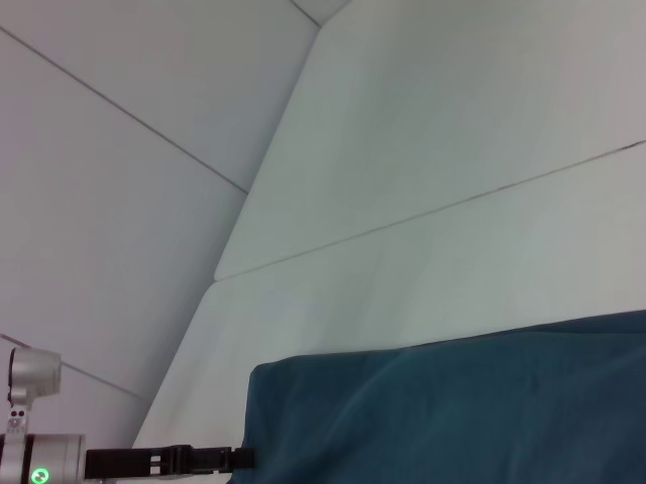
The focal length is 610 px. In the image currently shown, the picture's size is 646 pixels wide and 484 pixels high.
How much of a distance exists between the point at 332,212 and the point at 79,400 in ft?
1.682

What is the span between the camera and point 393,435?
18.30 inches

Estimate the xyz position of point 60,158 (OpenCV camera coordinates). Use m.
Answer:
(-0.413, -0.133, 0.947)

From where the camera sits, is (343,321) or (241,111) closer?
(343,321)

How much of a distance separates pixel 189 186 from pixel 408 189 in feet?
1.738

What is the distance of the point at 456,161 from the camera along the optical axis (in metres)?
0.605

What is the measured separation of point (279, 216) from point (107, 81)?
0.364 meters

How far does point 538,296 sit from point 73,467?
1.244ft

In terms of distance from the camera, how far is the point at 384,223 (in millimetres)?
656

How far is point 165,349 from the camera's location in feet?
3.366

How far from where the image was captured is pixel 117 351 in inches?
38.88

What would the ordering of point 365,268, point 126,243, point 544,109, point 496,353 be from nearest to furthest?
point 496,353 → point 544,109 → point 365,268 → point 126,243

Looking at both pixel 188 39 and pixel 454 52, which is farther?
pixel 188 39

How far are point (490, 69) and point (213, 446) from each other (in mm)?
520

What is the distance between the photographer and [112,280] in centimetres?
98.9

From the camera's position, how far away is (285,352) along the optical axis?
0.684 meters

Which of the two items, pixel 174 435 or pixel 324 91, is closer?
pixel 174 435

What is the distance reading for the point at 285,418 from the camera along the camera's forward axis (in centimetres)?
60.0

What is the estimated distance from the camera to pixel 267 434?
610 millimetres

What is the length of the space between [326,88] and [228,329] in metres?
0.458

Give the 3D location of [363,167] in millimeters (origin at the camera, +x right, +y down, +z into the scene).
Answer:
(44, -98, 771)

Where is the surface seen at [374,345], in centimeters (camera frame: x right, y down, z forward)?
(4.1, 9.0, 55.2)

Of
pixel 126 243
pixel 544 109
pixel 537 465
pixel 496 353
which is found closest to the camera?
pixel 537 465
